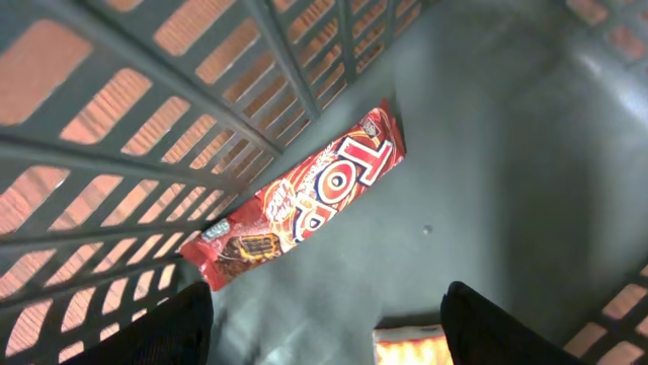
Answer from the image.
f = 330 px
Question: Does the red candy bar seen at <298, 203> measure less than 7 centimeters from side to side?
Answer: Yes

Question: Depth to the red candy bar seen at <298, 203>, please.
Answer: About 23.0 centimeters.

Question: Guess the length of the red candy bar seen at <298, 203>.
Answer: Looks like 17.2 centimeters.

